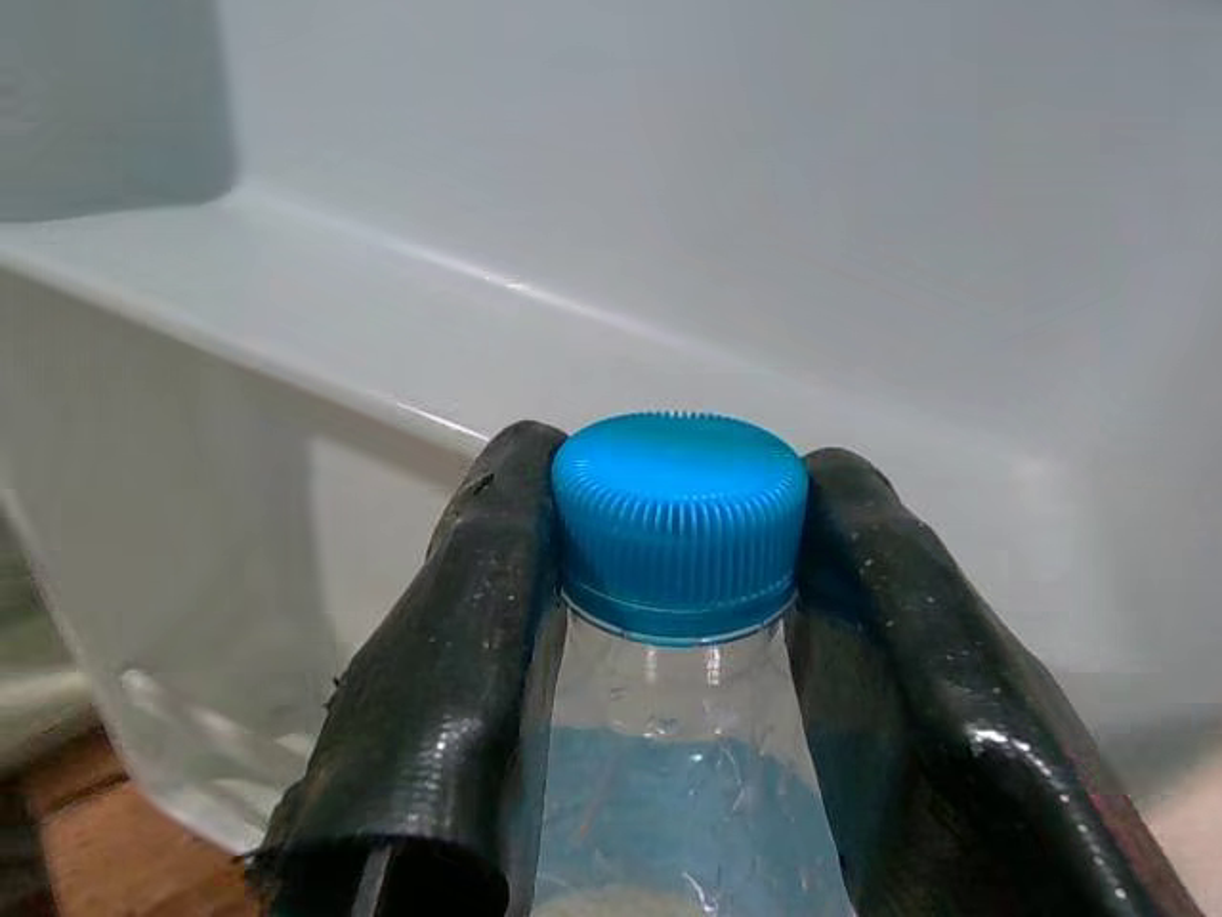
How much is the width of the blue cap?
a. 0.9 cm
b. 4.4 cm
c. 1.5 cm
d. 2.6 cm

d. 2.6 cm

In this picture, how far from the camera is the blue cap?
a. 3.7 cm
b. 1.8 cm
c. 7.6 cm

c. 7.6 cm

